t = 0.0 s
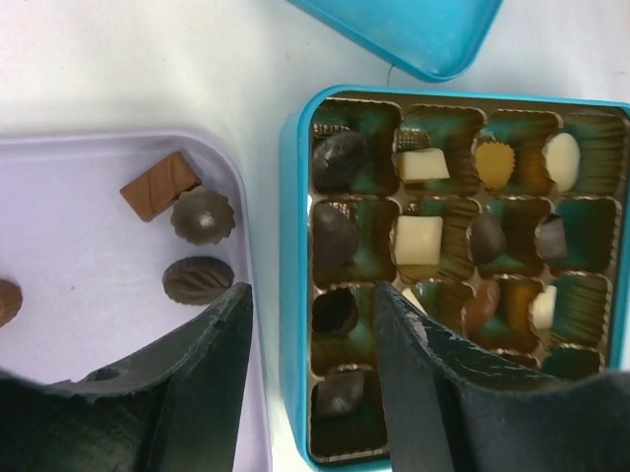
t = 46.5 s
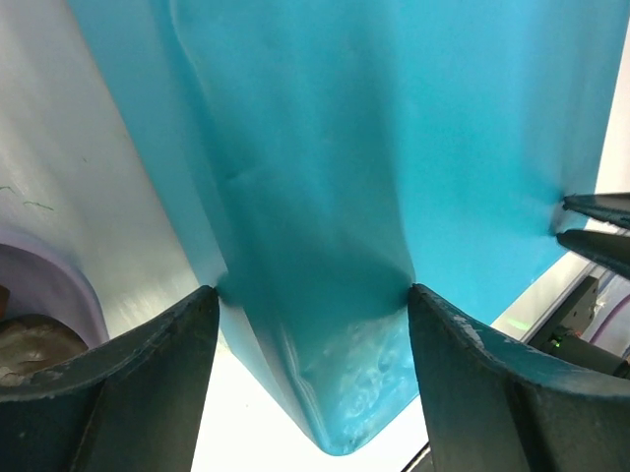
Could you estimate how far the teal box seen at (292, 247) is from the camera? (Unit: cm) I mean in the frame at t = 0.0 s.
The camera is 19.6 centimeters from the teal box seen at (292, 247).
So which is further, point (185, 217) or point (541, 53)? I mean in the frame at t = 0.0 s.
I think point (541, 53).
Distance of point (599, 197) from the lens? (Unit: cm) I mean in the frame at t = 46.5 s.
Looks like 18.8 centimeters.
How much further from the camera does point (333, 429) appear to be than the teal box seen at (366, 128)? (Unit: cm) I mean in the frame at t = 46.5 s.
Roughly 2.9 centimeters farther from the camera.
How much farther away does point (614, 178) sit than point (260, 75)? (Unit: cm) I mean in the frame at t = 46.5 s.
My estimate is 30.8 centimeters.
